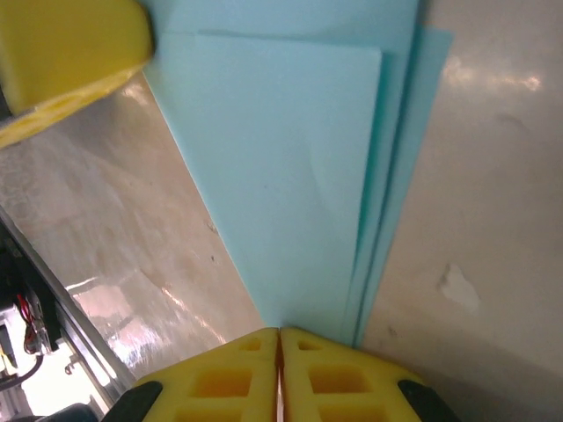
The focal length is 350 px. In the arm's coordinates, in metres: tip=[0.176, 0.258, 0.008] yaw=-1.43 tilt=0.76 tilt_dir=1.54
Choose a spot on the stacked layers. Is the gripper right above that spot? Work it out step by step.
Stacked layers: at (290, 176)
Going straight down, the gripper lands at: (287, 343)
Offset right in the image: about 0.002 m
Offset up in the image: about 0.046 m
Image right, in the arm's axes = (cos(yaw), sin(yaw)) = (cos(-1.43), sin(-1.43)) = (0.140, -0.990)
Image up, in the arm's axes = (-sin(yaw), cos(yaw)) = (0.990, 0.140)
Move = offset right * image right + offset up * image up = 0.002 * (0.140, -0.990) + 0.046 * (0.990, 0.140) = (0.046, 0.004) m
Target = tip + move = (0.176, 0.258) + (0.046, 0.004) = (0.222, 0.262) m
Distance to move = sqrt(0.046^2 + 0.004^2) = 0.046 m
Lined up (within 0.02 m)? 0.046 >= 0.02, so no
